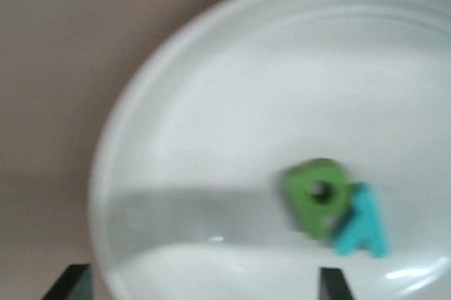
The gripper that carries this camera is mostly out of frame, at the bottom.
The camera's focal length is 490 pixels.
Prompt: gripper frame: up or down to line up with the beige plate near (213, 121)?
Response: up

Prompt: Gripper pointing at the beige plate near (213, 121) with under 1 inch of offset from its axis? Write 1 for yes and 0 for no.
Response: 0

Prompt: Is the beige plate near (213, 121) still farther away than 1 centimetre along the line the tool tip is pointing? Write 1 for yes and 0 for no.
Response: 1

